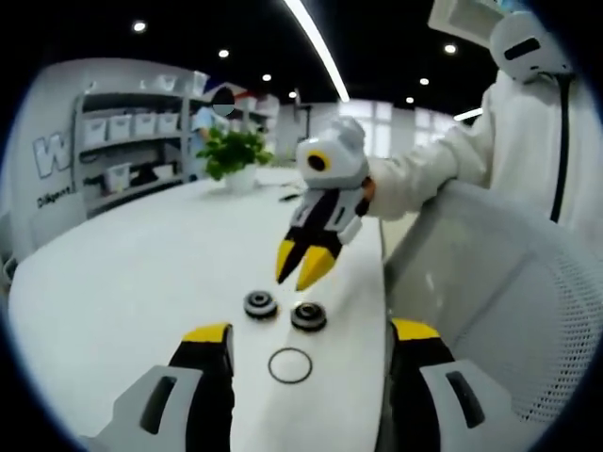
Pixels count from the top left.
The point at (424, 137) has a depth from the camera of 380.1 cm.
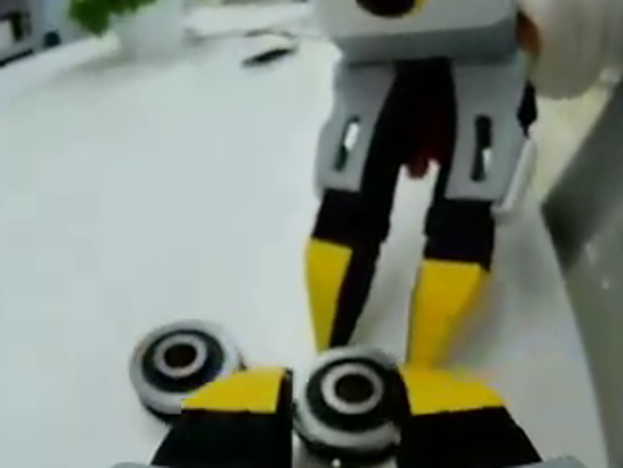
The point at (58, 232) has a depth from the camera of 24.1 cm.
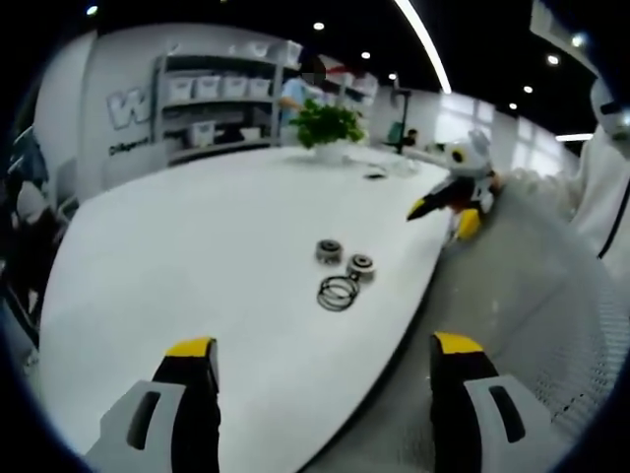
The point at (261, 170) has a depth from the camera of 74.5 cm.
